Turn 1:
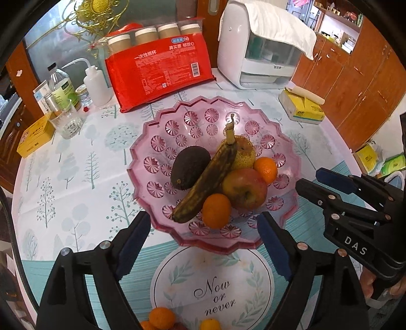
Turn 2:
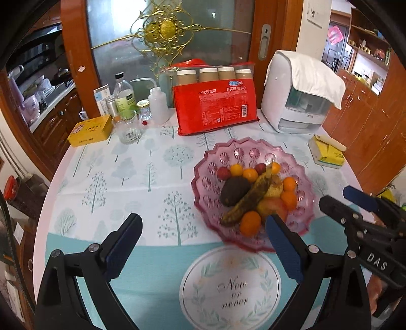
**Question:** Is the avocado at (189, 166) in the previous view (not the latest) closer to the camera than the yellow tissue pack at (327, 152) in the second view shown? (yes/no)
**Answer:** Yes.

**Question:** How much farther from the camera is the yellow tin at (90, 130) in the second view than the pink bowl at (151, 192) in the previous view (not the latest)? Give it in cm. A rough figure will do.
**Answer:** 23 centimetres.

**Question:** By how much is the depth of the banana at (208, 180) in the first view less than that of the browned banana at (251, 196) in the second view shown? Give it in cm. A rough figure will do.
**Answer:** 7 centimetres.

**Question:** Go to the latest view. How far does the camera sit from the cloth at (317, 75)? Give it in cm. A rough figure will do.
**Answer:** About 32 centimetres.

